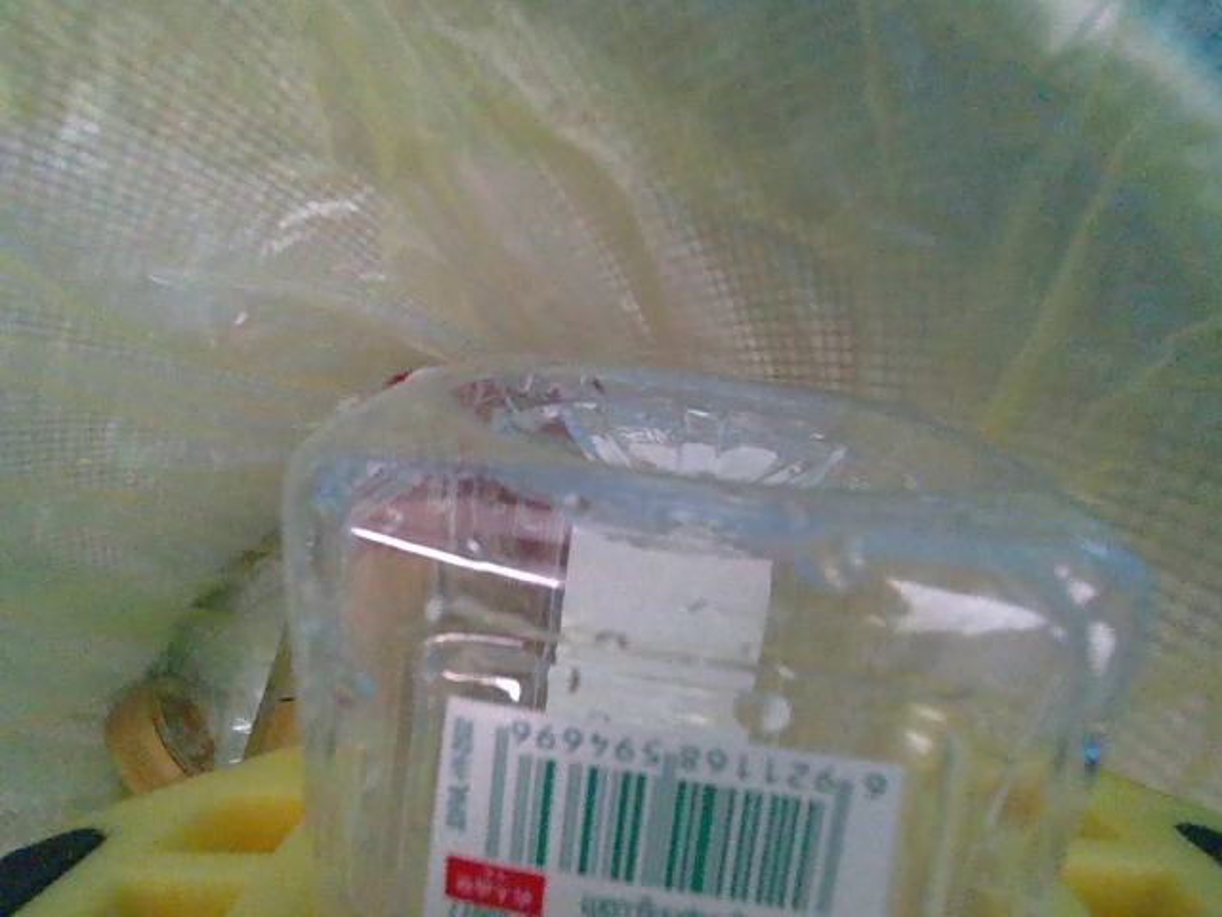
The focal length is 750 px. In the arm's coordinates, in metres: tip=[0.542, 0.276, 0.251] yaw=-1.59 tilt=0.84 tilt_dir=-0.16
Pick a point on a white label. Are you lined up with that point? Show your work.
White label: at (562, 816)
Going straight down, the gripper lands at: (624, 743)
Offset right in the image ≈ -0.012 m
Offset up in the image ≈ -0.005 m
Image right, in the arm's axes = (cos(yaw), sin(yaw)) = (cos(-1.59), sin(-1.59)) = (-0.019, -1.000)
Image up, in the arm's axes = (-sin(yaw), cos(yaw)) = (1.000, -0.019)
Move = offset right · image right + offset up · image up = -0.012 · (-0.019, -1.000) + (-0.005) · (1.000, -0.019) = (-0.005, 0.012) m
New position = tip + move = (0.542, 0.276) + (-0.005, 0.012) = (0.537, 0.288) m
Distance to move = √((-0.005)² + 0.012²) = 0.013 m
Lined up (within 0.02 m)? 0.013 < 0.02, so yes
